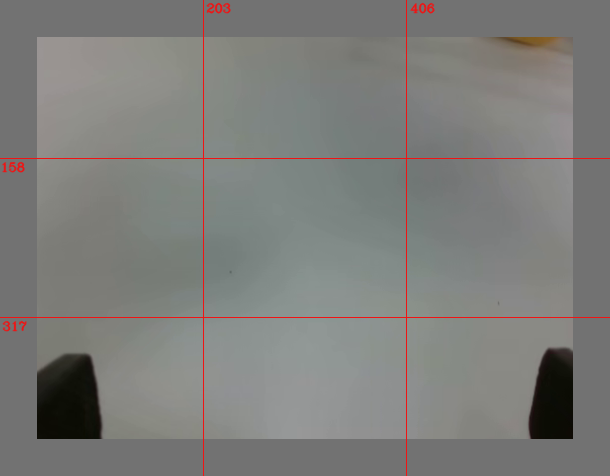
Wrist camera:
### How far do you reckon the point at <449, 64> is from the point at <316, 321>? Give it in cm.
25.7 centimeters

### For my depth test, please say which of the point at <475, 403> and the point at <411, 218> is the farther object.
The point at <411, 218>

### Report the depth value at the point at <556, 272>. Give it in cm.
32.6 centimeters

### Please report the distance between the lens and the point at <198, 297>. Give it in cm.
32.3 centimeters

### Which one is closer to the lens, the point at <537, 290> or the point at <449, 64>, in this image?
The point at <537, 290>

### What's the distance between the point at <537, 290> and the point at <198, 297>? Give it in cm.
21.9 centimeters

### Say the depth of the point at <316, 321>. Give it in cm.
31.4 centimeters

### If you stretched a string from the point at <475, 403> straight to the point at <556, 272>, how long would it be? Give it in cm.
10.5 centimeters

